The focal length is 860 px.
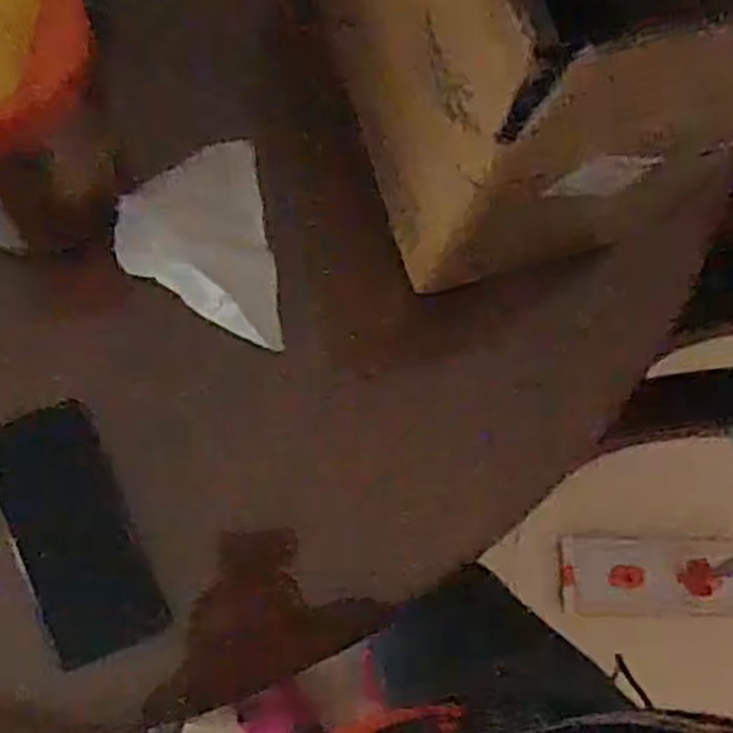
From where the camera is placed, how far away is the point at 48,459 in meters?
0.57

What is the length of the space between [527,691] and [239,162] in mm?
541

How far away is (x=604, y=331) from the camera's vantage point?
0.67 metres

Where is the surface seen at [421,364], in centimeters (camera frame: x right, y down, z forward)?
(4.0, -0.1, 64.2)

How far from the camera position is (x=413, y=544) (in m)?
0.63

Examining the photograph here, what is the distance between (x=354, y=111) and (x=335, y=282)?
12.9cm

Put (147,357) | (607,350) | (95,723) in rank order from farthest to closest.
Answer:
(607,350) → (147,357) → (95,723)

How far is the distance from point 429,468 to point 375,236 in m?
0.17

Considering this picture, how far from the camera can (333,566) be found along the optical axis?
610 mm

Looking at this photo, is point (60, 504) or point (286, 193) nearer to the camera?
point (60, 504)

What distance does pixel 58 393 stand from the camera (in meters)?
0.58

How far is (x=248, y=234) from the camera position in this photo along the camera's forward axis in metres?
0.61

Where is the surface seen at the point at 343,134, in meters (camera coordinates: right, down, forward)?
(-0.018, -0.169, 0.649)

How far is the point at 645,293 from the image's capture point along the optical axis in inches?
27.00

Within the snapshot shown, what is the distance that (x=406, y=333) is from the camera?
63.8 centimetres

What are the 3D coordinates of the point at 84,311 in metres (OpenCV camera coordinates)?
(-0.194, -0.038, 0.587)

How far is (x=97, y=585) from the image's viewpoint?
0.57 m

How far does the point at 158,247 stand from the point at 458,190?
0.21 m

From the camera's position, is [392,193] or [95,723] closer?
[95,723]

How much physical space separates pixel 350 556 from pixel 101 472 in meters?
0.19

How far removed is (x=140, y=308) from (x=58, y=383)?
76 millimetres

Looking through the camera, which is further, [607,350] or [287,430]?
[607,350]

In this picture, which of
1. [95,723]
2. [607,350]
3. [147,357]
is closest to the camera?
[95,723]
